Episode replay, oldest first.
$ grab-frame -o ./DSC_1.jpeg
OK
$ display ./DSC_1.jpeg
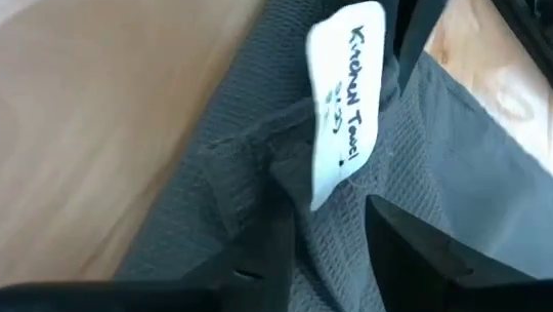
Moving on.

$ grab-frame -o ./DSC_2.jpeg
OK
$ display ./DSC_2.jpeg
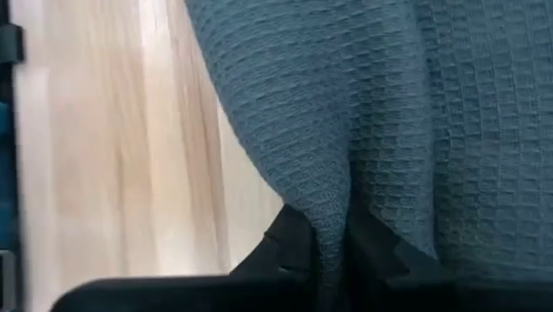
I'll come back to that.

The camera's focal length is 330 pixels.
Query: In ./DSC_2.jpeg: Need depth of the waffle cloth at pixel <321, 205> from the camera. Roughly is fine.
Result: 87 millimetres
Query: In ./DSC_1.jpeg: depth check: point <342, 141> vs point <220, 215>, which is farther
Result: point <220, 215>
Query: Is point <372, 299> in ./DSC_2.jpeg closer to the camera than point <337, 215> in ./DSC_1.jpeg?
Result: yep
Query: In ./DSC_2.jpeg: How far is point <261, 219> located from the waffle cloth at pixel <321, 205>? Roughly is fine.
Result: 47 millimetres
